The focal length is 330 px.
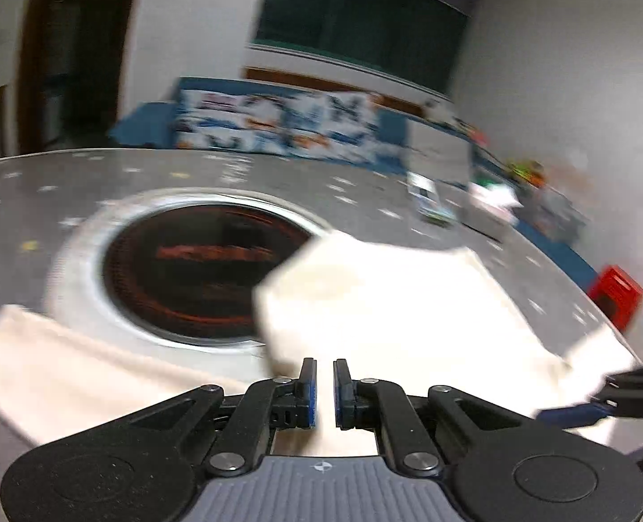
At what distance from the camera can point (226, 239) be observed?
13.28 inches

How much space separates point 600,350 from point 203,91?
79.95 inches

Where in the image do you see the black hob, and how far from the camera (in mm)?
(198, 266), 289 mm

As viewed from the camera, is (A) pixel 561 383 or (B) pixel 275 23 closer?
(A) pixel 561 383

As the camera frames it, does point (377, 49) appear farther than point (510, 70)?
Yes

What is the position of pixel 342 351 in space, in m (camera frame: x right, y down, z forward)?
(0.015, 0.066, 0.237)

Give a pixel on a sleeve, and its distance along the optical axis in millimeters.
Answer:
(77, 373), 160 millimeters

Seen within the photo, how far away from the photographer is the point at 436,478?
0.052 m

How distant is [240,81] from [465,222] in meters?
1.759

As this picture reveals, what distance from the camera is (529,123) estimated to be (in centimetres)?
208.4

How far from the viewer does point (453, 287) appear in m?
0.341

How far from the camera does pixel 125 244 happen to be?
291 mm

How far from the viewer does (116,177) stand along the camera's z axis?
408 mm

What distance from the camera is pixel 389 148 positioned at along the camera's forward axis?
7.275 ft

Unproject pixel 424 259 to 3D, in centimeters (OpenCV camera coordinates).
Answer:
(11.9, -0.2, 37.2)

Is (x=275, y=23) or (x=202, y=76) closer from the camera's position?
(x=202, y=76)

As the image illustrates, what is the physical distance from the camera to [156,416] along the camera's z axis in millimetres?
73

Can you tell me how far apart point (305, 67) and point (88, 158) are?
228.8cm
